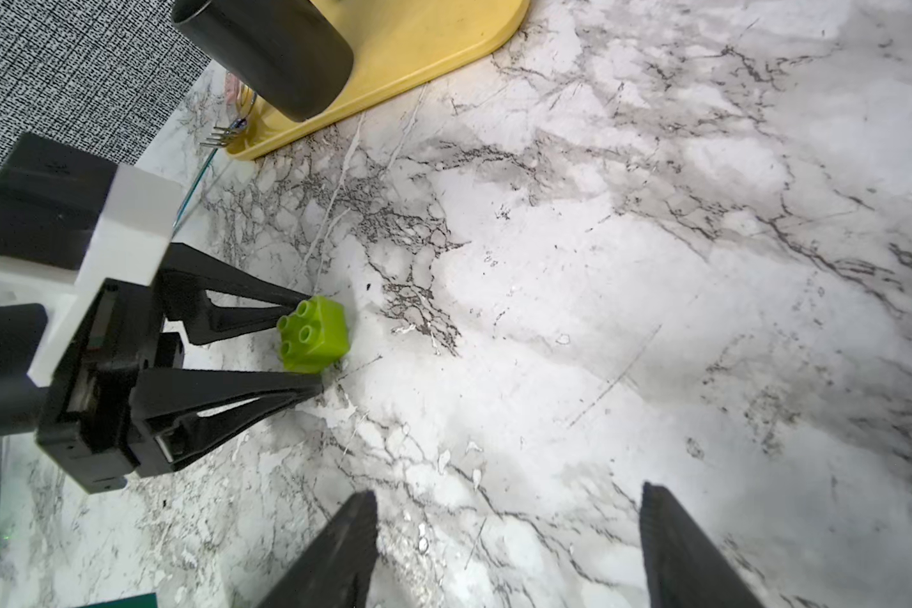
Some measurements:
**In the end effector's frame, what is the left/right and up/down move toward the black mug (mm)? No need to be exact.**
left 180 mm / up 109 mm

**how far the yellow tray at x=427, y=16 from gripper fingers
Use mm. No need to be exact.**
approx. 335 mm

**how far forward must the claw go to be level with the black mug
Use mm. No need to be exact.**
approx. 267 mm

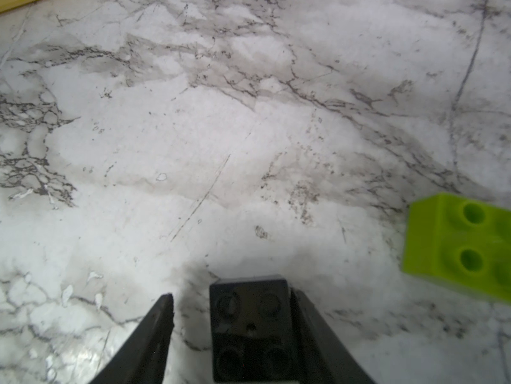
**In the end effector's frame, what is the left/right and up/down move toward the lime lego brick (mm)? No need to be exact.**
right 87 mm / up 36 mm

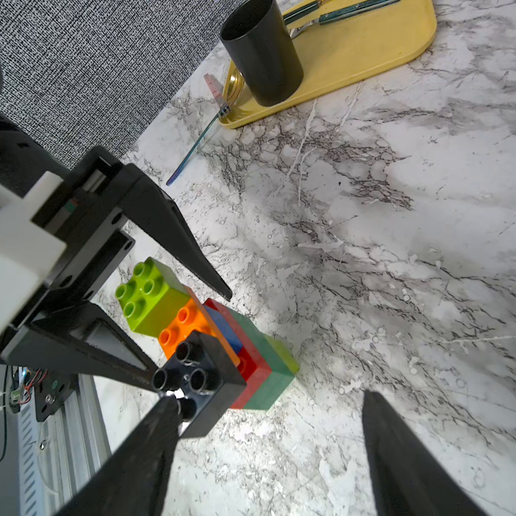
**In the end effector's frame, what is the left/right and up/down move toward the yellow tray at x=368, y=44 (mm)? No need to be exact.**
right 129 mm / up 145 mm

